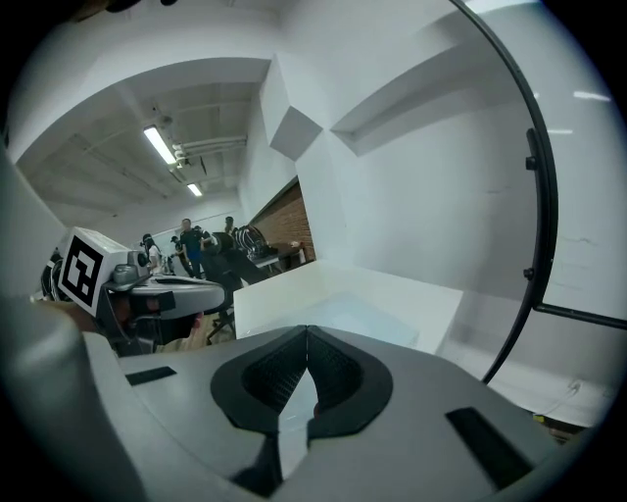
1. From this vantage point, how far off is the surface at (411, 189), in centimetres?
55.1 cm.
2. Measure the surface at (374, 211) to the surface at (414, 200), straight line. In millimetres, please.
236 mm.
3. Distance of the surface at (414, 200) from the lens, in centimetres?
55.7 cm.
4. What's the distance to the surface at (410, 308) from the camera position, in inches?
14.3 in.
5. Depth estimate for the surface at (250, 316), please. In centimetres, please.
50.1 cm.
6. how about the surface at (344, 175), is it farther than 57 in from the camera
No.
